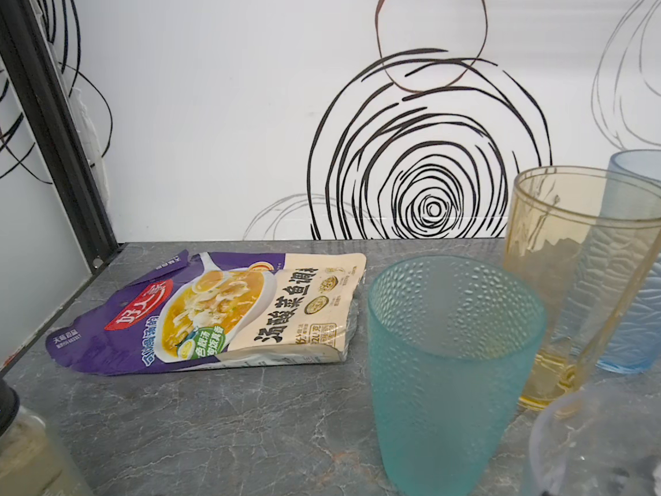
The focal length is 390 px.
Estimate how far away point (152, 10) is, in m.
0.41
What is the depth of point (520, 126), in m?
0.47
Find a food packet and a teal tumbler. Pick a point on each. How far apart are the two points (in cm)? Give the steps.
Food packet: pixel (222, 308), depth ≈ 32.9 cm
Teal tumbler: pixel (449, 407), depth ≈ 16.3 cm
Difference in the image plane ≈ 15.5 cm
Depth difference = 32.9 − 16.3 = 16.6 cm
Total distance = √(difference in the image plane² + depth difference²) = √(15.5² + 16.6²) = 22.7 cm
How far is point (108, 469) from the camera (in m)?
0.24
